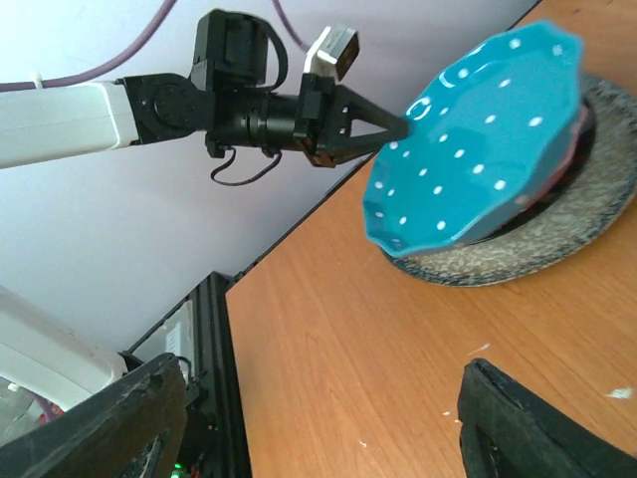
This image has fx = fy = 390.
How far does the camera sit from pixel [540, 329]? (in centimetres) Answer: 30.6 cm
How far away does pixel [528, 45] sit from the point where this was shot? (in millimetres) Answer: 282 mm
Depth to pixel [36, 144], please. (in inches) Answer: 12.0 in
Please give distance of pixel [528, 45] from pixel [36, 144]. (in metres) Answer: 0.383 m
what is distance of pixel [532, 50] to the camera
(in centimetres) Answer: 28.1 cm
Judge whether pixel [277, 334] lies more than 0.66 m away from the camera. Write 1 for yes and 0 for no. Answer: 0
